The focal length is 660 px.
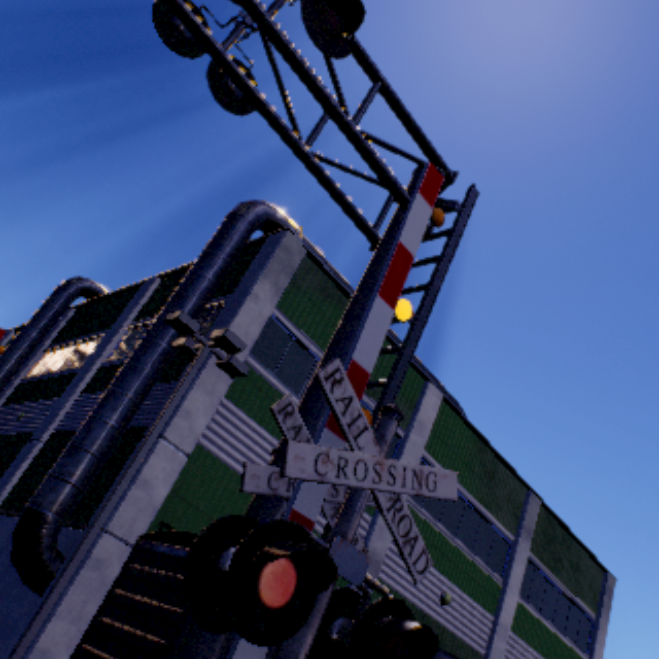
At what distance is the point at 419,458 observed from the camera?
23.2 metres

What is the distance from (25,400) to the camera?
89.8 ft

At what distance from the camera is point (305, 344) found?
20.5 meters

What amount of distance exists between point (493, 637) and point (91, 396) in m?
17.2

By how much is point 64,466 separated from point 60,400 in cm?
831

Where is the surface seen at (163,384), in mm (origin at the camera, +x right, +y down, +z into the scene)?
(-4730, 1586, 19270)

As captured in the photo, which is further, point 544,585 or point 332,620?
point 544,585

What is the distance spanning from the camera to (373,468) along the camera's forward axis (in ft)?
16.7

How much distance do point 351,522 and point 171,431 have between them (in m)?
12.6

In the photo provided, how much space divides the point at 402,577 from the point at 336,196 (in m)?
17.6

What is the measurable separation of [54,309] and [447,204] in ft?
83.6

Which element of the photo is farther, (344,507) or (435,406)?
(435,406)

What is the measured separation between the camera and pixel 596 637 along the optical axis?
30.2m

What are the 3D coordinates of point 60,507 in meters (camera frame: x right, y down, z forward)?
(-6.21, 4.15, 15.70)

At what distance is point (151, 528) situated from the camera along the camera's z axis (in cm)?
1638

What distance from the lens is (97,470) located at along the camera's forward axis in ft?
54.3

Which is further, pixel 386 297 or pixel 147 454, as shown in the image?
pixel 147 454

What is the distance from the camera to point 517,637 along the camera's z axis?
26265 mm

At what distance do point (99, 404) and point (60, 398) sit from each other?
25.6 ft

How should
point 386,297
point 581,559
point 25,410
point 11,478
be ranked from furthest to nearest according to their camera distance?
point 581,559 → point 25,410 → point 11,478 → point 386,297

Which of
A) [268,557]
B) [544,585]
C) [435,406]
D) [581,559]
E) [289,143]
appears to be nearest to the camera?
[268,557]

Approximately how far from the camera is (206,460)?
57.9 ft

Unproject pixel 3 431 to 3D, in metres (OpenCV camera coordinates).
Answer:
(-12.73, 4.02, 26.55)
